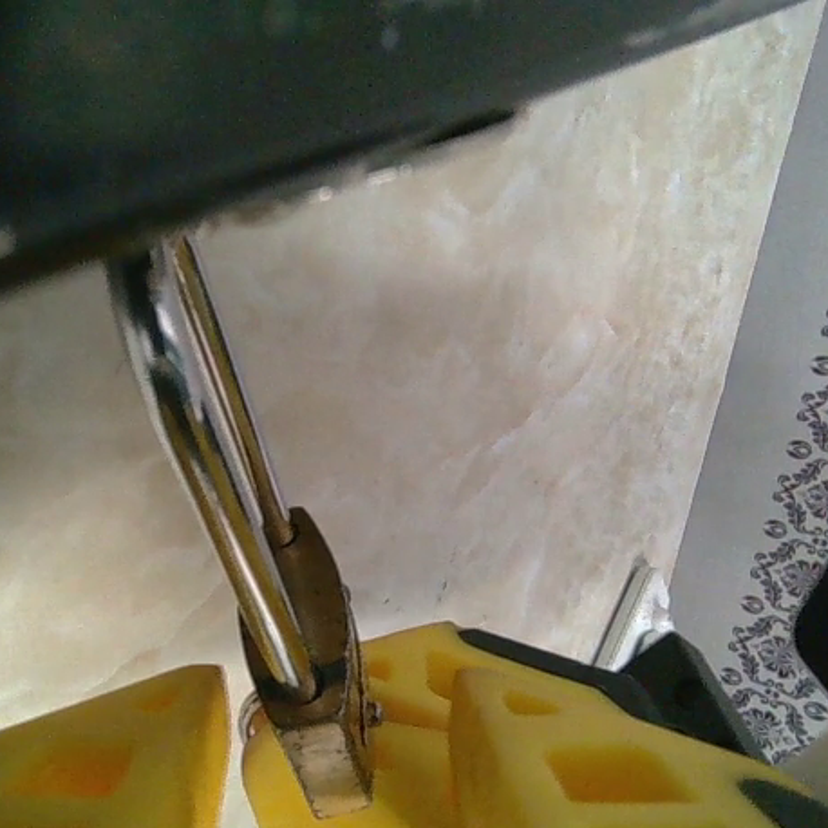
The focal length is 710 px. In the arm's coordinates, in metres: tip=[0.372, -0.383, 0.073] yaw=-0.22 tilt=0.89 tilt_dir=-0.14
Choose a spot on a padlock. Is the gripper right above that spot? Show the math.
Padlock: at (315, 615)
Where the gripper would land: (99, 558)
Offset right in the image ≈ -0.006 m, after correcting for the viewing angle (in raw pixels, the point is right of the landing spot)
Offset up in the image ≈ 0.016 m, after correcting for the viewing angle (in raw pixels, the point is below the landing spot)
Image right, in the arm's axes = (cos(yaw), sin(yaw)) = (cos(-0.22), sin(-0.22)) = (0.976, -0.218)
Image up, in the arm's axes = (-sin(yaw), cos(yaw)) = (0.218, 0.976)
Move = offset right × image right + offset up × image up = -0.006 × (0.976, -0.218) + 0.016 × (0.218, 0.976) = (-0.002, 0.017) m
New position = tip + move = (0.372, -0.383) + (-0.002, 0.017) = (0.370, -0.366) m
Distance to move = √((-0.002)² + 0.017²) = 0.017 m
Lined up (within 0.02 m)? 0.017 < 0.02, so yes
